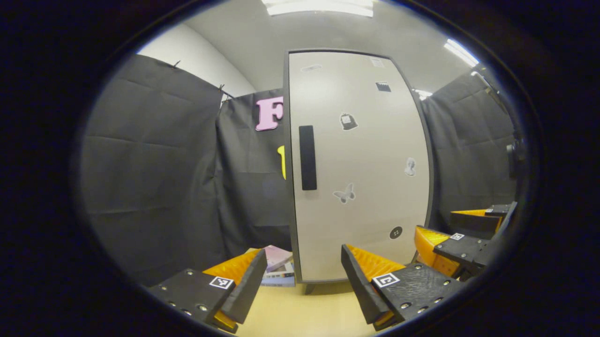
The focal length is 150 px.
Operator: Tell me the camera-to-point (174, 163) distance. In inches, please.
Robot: Approximately 26.1 in
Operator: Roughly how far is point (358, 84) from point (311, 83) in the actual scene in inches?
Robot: Approximately 5.3 in
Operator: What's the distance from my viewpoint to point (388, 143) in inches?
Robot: Approximately 12.4 in
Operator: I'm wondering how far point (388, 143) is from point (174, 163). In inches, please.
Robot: Approximately 40.3 in
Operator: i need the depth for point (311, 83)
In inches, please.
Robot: Approximately 13.4 in
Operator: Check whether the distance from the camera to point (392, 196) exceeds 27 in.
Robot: No
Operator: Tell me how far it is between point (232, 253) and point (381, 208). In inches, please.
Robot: Approximately 41.6 in
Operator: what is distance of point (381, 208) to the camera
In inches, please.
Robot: Approximately 12.4 in
